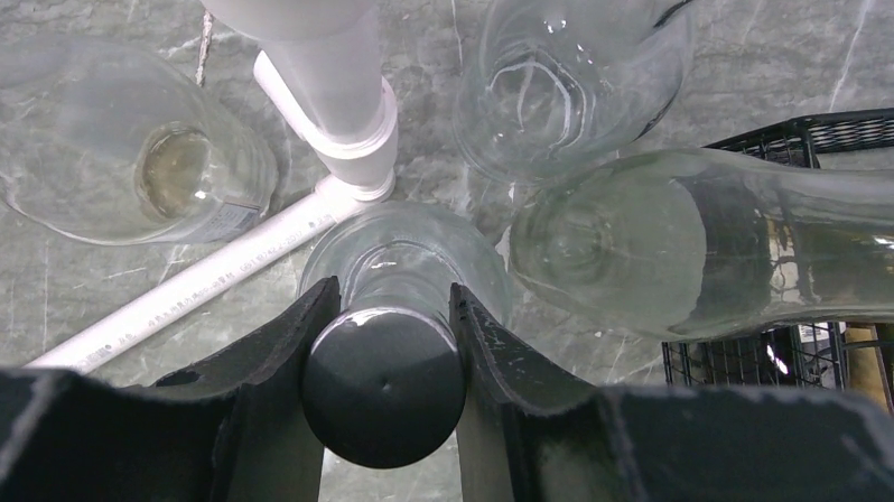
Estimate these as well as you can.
The black cap at (384, 378) lies roughly 5.3 cm from the fingertips.
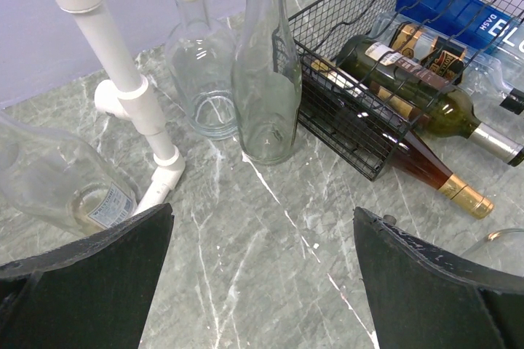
The white pipe stand at (124, 97) lies roughly 22.0 cm from the fingertips.
